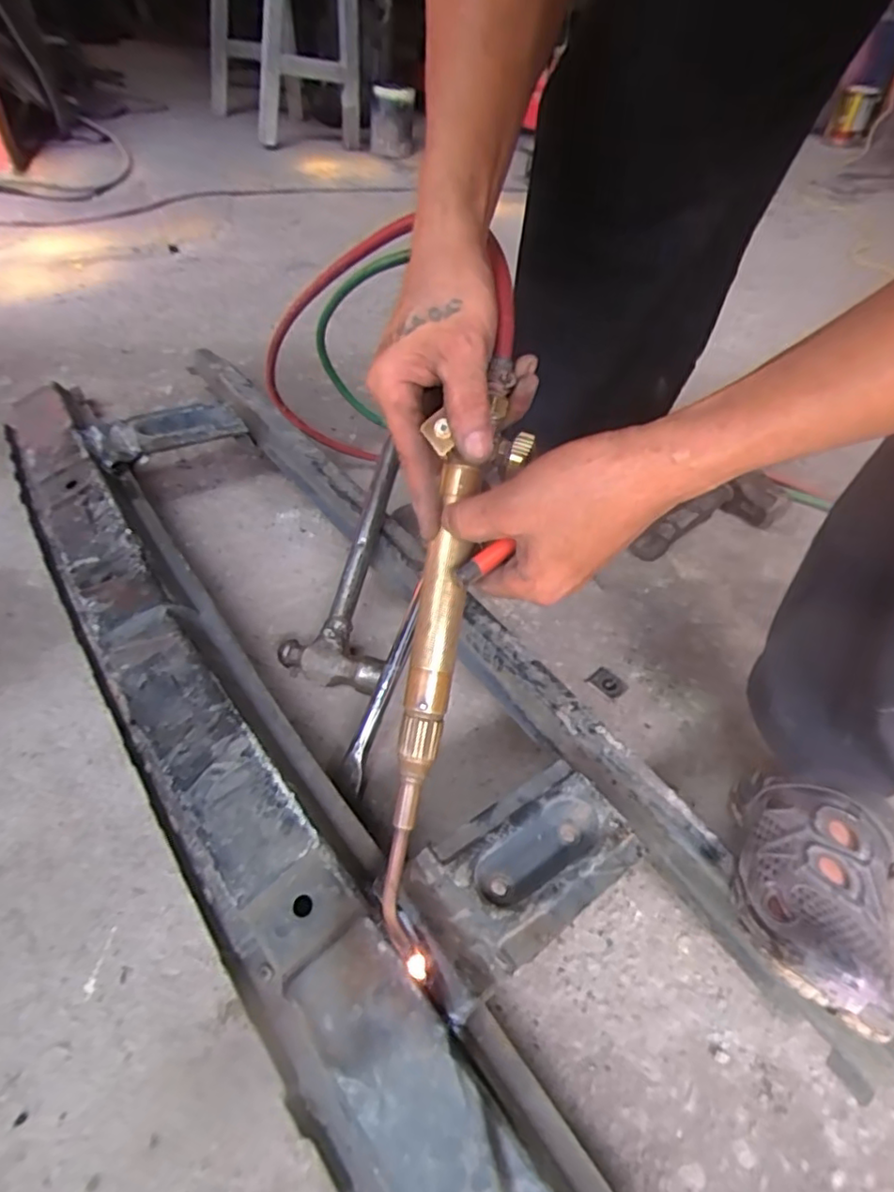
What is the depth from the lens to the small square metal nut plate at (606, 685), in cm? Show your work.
Opposite edges: (593, 672), (623, 694)
Physical span parallel to the image plane: about 4.2 cm
Apparent span = sqrt((623 - 593)^2 + (694 - 672)^2) = 37 px
Focal length: about 610 px
Depth = focal length * physical span / apparent span = 610 * 4.2 / 37 = 69.2 cm
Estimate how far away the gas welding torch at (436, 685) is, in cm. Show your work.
Opposite edges: (447, 422), (404, 953)
Physical span parallel to the image plane: about 31.2 cm
Apparent span = sqrt((447 - 404)^2 + (953 - 422)^2) = 533 px
Depth = focal length * physical span / apparent span = 610 * 31.2 / 533 = 35.7 cm
